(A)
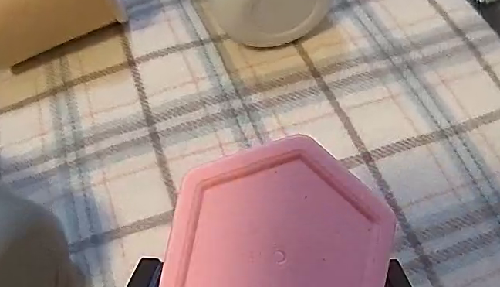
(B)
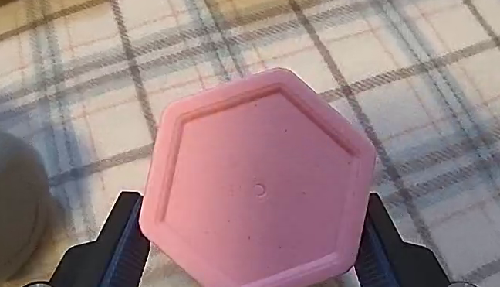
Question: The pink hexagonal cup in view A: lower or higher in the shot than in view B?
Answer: Lower

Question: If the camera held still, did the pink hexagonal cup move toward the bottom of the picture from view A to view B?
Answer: No

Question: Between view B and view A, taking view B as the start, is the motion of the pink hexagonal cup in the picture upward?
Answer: No

